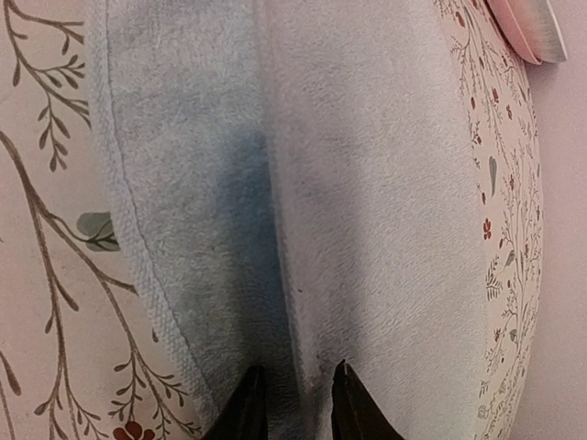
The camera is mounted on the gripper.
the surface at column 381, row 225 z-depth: 0.127 metres
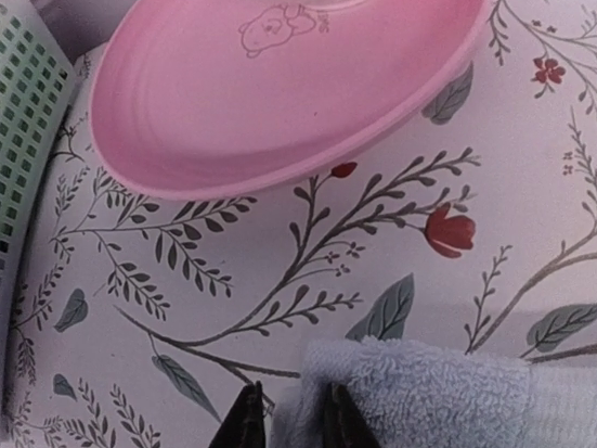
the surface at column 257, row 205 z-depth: 0.136 metres
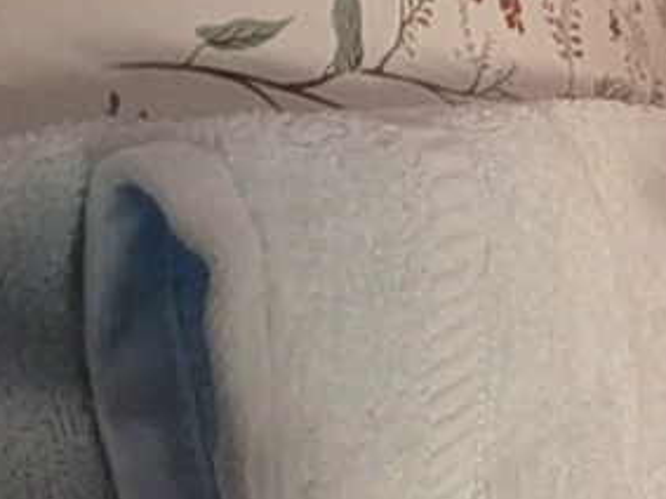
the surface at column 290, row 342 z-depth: 0.129 metres
